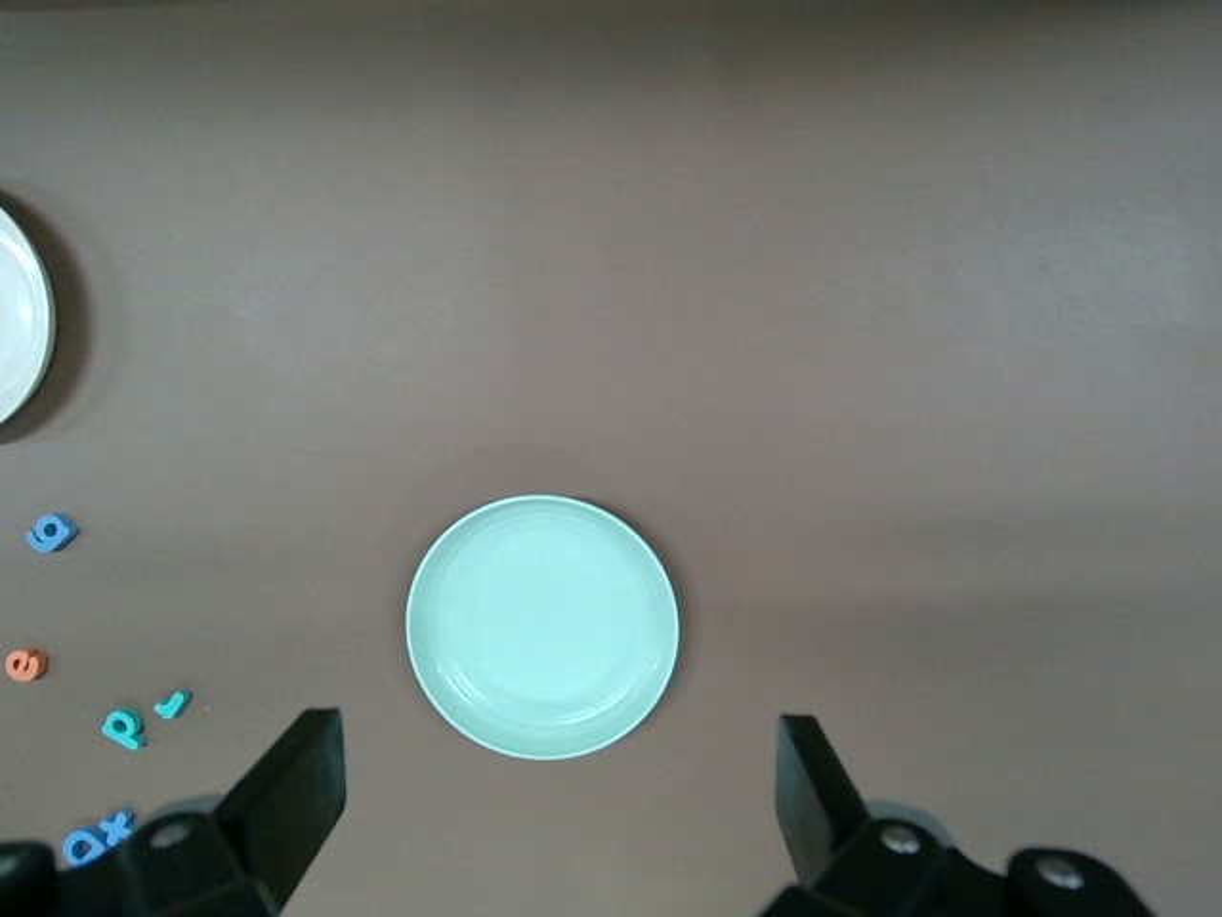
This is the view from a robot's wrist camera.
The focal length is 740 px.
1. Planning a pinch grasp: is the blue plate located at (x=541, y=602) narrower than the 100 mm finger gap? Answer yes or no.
No.
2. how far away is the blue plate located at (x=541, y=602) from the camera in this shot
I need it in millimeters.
In this image, the depth of the blue plate located at (x=541, y=602) is roughly 555 mm.
